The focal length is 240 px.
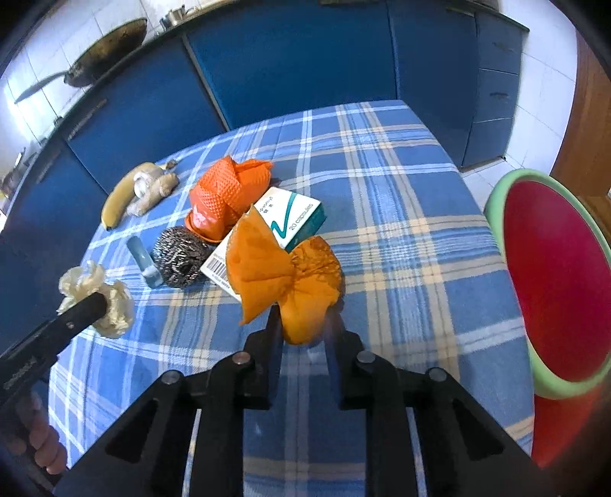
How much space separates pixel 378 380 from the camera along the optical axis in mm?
64

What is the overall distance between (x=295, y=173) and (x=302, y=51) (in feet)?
1.292

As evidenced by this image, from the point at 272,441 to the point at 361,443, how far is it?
4.9 centimetres

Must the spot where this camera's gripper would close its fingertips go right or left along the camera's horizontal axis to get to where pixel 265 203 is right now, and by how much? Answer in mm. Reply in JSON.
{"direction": "left", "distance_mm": 31}

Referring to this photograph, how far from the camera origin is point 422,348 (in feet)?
0.365

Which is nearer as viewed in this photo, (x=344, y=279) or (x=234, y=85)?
(x=344, y=279)

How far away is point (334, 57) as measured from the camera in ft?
1.297

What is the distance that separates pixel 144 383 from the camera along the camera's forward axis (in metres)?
0.134

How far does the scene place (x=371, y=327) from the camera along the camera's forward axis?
126mm

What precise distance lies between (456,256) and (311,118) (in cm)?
26.2

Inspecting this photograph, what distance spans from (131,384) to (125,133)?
0.526m

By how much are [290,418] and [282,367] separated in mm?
31

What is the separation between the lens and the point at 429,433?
0.047 m

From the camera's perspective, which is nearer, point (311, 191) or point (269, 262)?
point (269, 262)

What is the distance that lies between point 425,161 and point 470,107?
0.768 meters

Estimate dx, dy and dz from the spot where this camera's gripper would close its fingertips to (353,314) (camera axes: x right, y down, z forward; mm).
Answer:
(28, -1, 4)

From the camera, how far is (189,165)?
30.1 centimetres

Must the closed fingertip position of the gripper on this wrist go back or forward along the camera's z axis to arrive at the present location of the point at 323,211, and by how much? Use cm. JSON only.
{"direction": "forward", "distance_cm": 4.2}

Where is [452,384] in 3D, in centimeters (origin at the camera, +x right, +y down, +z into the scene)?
(4.9, 4.3, 5.7)

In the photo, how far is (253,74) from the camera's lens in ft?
1.272

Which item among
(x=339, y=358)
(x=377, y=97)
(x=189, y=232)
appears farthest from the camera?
(x=377, y=97)

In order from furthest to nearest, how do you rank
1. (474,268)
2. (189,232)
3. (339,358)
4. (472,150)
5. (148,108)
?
(472,150) > (148,108) > (189,232) > (474,268) > (339,358)

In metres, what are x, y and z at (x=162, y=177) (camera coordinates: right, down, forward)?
(-0.192, -0.102, 0.263)

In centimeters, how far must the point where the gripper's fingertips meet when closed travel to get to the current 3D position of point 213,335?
6.9

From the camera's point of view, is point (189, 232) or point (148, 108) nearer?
point (189, 232)

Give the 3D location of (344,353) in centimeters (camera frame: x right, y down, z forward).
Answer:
(1.5, 3.7, 8.0)

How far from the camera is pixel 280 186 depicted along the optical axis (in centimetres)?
21.0
